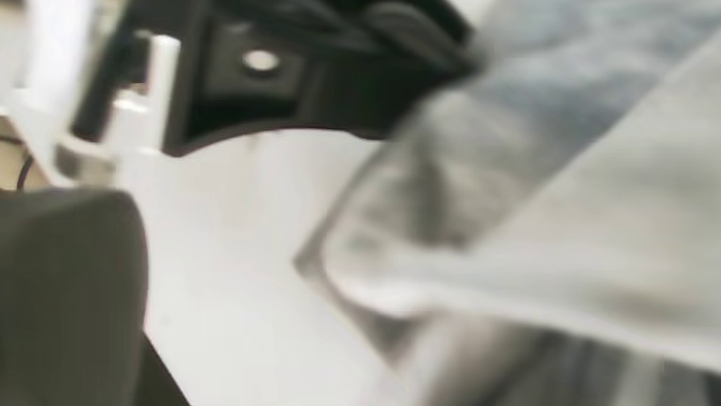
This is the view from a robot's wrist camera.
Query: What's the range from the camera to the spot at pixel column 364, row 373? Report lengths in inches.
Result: Approximately 9.0 in.
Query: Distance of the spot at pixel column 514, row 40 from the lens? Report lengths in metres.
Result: Roughly 0.213 m.
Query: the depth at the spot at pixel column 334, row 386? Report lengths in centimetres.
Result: I'd say 23.5 cm.
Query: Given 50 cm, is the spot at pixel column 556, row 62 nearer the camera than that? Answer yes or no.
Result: yes
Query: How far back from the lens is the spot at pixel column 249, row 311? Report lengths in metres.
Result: It's about 0.261 m away.
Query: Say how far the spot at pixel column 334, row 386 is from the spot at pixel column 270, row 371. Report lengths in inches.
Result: Best guess: 1.1 in.
